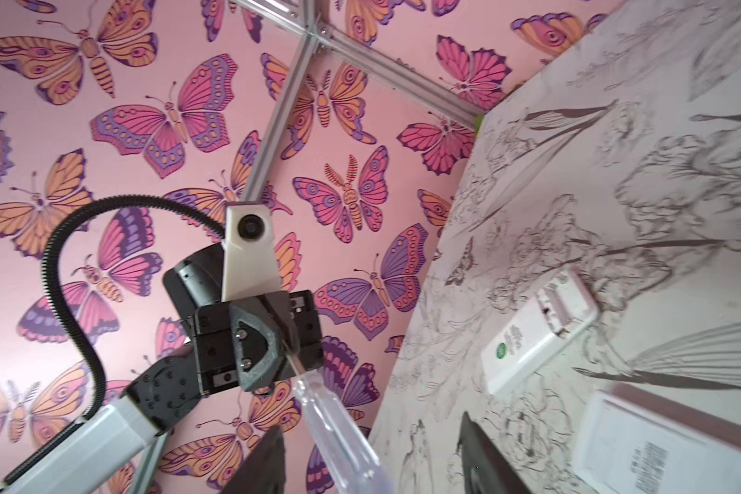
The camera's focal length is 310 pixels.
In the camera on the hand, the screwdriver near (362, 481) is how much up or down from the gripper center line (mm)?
down 25

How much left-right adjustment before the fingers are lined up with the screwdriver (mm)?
left 2

